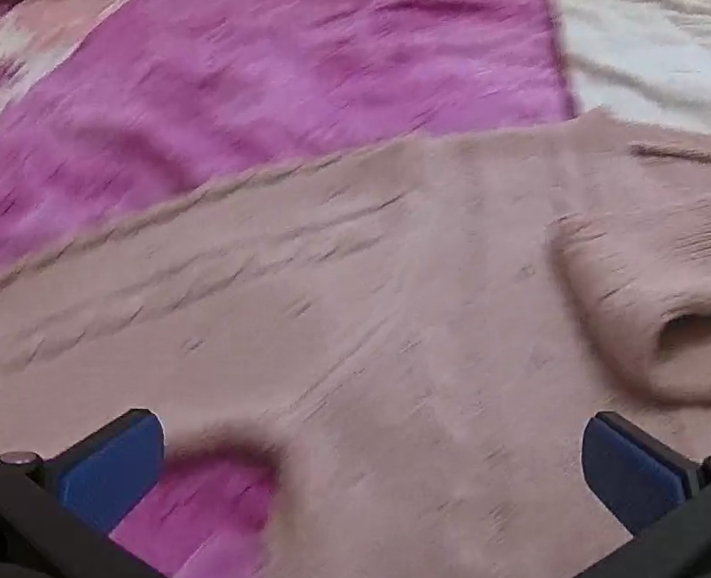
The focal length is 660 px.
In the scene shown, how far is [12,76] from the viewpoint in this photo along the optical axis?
1.678ft

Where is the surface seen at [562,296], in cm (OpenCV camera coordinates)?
(9.1, 0.4, 28.1)

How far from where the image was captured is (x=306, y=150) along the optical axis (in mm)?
379

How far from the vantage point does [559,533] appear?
0.203 m

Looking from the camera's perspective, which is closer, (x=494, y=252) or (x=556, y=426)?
(x=556, y=426)

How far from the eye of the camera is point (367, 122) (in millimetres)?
406

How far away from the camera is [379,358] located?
257mm

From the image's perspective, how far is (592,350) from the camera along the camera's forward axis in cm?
25.8

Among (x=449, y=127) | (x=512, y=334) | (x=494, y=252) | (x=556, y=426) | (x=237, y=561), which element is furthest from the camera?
(x=449, y=127)

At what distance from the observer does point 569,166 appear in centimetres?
35.1

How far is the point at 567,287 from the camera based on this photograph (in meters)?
0.284

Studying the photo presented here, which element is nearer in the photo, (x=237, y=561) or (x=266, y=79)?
(x=237, y=561)

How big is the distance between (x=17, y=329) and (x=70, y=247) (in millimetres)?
54

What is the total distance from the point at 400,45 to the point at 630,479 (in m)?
0.439

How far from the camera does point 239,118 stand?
0.405 metres

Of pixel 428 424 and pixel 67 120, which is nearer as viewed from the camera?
pixel 428 424

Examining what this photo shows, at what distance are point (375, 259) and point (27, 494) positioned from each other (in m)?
0.231

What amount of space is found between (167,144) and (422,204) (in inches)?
6.29

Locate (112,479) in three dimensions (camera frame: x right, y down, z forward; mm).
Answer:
(-45, 36, 114)

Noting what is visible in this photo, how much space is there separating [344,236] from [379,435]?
0.111 meters

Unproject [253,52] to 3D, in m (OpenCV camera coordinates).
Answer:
(-0.077, -0.177, 0.470)

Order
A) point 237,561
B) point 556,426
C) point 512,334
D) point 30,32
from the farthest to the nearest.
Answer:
point 30,32
point 512,334
point 556,426
point 237,561

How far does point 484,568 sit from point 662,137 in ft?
0.975
